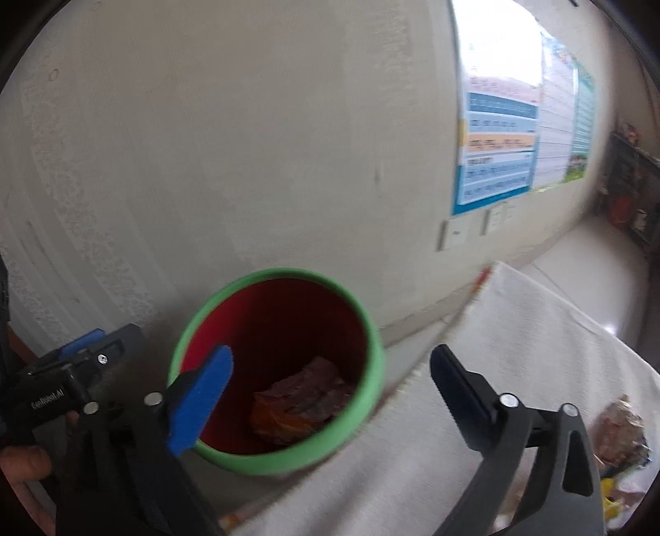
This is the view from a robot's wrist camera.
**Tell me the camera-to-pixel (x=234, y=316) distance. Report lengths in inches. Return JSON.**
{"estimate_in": 13.3}

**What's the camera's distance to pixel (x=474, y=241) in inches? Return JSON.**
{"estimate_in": 24.5}

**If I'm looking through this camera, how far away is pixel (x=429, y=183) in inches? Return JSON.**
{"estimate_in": 17.4}

